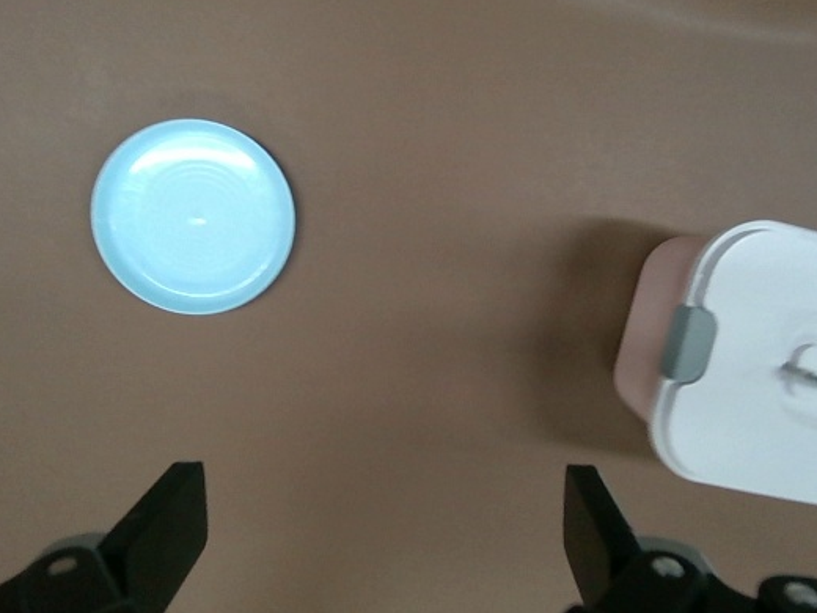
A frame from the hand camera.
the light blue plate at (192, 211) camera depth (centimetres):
58.8
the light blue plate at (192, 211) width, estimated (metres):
0.188
